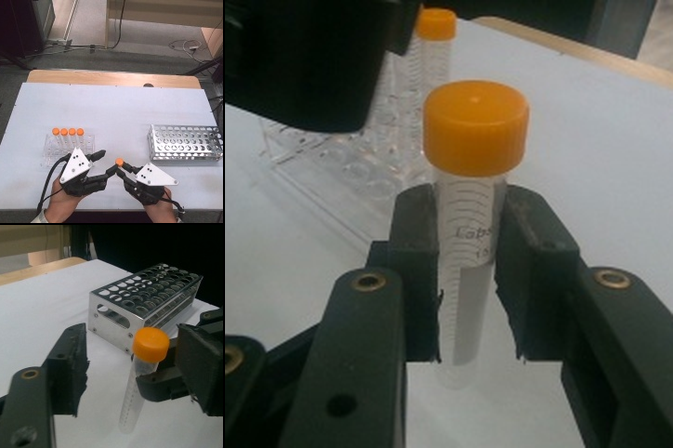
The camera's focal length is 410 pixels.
the tube at <466, 271> distance from viewpoint ... 9.1 cm
farther one between pixel <567, 211> and the orange cap at <476, 112> ... pixel <567, 211>
measured distance the orange cap at <476, 112> to the tube at <466, 271> ... 3.7 cm
estimated depth of pixel <267, 271> ... 23.8 cm
